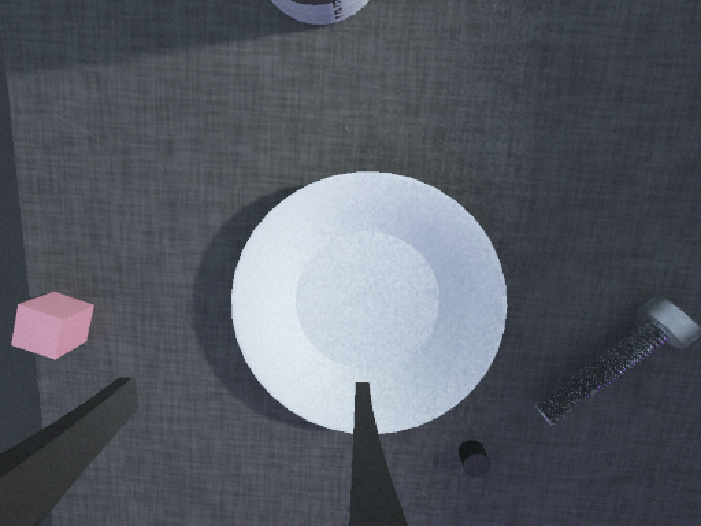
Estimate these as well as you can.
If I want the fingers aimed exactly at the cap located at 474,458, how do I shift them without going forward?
11.0 centimeters right, 12.0 centimeters down

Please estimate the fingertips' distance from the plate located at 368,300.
14.3 centimeters

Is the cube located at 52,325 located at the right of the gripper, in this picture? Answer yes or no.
no

